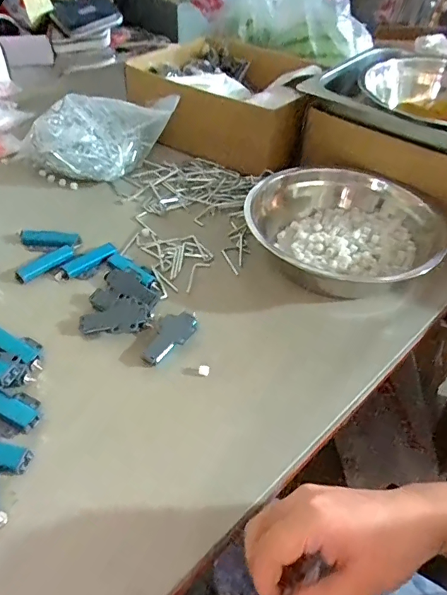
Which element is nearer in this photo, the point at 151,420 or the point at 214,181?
the point at 151,420

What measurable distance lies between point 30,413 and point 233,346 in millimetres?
218

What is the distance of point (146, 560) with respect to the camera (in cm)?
36.9

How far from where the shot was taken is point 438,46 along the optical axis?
1079 mm

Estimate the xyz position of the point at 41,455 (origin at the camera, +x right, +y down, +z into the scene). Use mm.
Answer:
(-166, 144, 408)

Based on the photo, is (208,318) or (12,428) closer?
(12,428)

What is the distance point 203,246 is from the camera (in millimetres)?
627

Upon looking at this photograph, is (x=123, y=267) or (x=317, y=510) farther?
(x=123, y=267)

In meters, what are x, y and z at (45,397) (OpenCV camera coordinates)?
(-0.179, 0.101, 0.449)

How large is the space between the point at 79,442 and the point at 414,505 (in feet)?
0.97

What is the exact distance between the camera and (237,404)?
0.48 meters

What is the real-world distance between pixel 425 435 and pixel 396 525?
33.84 inches

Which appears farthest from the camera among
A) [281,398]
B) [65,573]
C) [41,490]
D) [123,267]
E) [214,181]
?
[214,181]

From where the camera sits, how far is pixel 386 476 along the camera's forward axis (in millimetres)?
1028

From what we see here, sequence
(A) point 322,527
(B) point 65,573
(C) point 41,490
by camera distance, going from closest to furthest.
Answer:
(A) point 322,527 < (B) point 65,573 < (C) point 41,490

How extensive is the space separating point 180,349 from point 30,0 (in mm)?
1171

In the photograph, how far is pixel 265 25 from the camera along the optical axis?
94.4cm

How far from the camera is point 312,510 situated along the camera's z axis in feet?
0.94

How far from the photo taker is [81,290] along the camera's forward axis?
565mm

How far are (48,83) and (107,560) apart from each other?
108.6 centimetres

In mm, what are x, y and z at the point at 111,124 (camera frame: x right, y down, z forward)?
(-192, -298, 767)

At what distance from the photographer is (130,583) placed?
0.36m

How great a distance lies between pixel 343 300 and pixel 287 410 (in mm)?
154
